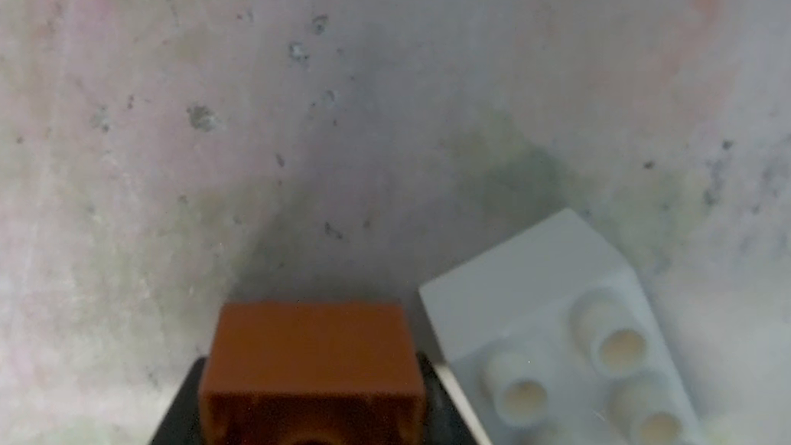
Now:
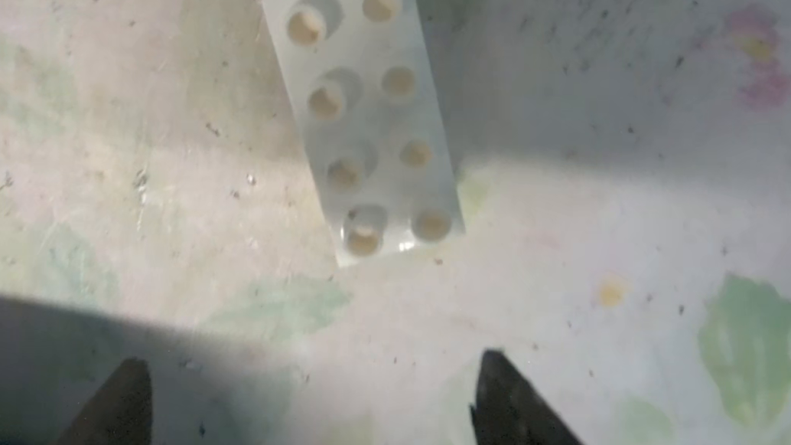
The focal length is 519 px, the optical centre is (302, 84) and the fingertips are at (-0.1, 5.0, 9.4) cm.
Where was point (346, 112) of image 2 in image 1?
out of view
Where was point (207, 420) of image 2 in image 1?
out of view
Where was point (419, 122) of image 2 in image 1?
out of view
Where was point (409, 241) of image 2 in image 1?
out of view
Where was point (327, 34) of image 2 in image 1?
[553, 397]
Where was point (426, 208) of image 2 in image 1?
out of view
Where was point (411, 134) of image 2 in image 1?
out of view
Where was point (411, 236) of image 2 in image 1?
out of view
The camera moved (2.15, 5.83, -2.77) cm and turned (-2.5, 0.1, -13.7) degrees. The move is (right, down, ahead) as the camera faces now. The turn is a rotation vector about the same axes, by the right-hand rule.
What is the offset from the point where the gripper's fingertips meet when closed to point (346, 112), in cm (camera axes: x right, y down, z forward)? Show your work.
Same point in image 1: out of view, so can't triangulate
Depth ≈ 11.5 cm
Right of the camera = (x − centre x) × depth / focal length = (346 − 302) × 11.5 / 519 = 1.0 cm
Down from the camera = (y − centre y) × depth / focal length = (112 − 84) × 11.5 / 519 = 0.6 cm
From the fingertips = (right, down, depth) − fingertips = (1.0, 0.6, 11.5) − (-0.1, 5.0, 9.4) = (1.1, -4.4, 2.1) cm
Between the fingers? no
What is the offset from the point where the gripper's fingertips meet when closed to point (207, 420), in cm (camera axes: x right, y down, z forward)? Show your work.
Same point in image 1: out of view, so can't triangulate
Depth ≈ 16.5 cm
Right of the camera ≈ -3.1 cm
Down from the camera ≈ 10.0 cm
From the fingertips = (right, down, depth) − fingertips = (-3.1, 10.0, 16.5) − (-0.1, 5.0, 9.4) = (-3.0, 5.0, 7.1) cm
Between the fingers? no
